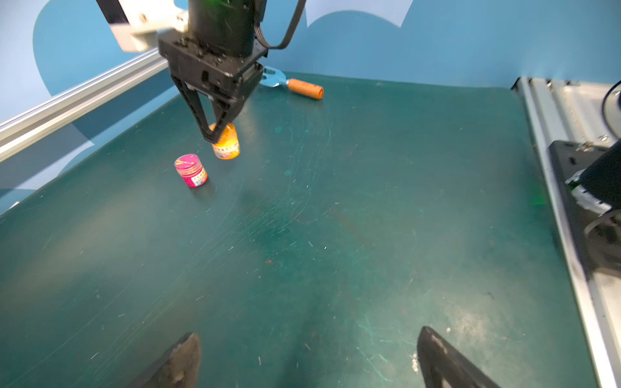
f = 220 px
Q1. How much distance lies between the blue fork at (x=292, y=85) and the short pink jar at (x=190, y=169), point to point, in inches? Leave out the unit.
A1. 10.9

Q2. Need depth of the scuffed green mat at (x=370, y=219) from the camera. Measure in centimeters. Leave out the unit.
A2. 26.6

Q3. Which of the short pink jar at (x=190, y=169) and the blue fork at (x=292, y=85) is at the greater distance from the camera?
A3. blue fork

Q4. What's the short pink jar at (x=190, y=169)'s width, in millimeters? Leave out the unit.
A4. 32

